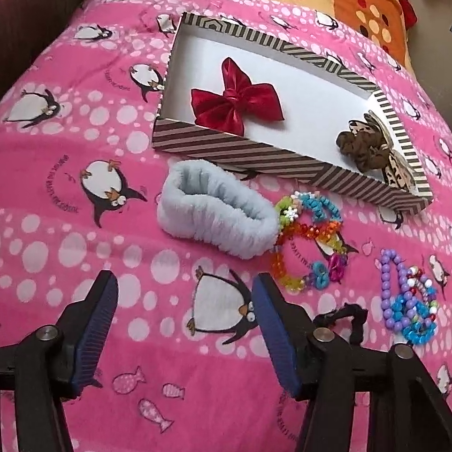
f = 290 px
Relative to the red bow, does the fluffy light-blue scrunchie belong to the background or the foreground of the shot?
The foreground.

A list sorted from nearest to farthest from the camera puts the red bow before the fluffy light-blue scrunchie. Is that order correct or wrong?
Wrong.

